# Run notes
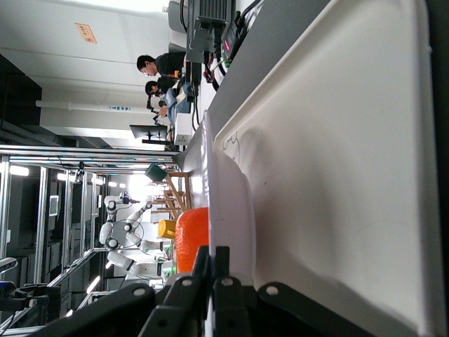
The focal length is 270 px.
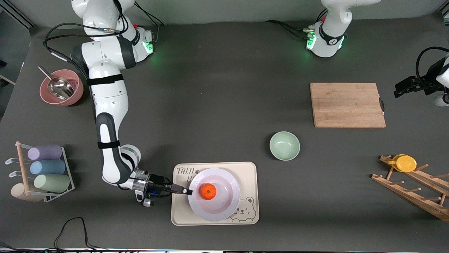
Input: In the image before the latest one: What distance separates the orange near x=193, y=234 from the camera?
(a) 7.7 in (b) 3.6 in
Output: a
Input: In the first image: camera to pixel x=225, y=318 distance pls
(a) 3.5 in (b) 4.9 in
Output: a
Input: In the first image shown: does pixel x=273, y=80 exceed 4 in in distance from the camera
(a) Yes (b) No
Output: a
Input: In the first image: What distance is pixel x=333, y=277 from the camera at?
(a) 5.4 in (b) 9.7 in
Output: a
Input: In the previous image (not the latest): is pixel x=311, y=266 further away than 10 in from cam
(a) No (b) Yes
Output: a
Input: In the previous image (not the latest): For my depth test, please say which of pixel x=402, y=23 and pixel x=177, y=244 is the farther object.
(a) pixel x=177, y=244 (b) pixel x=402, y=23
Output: a
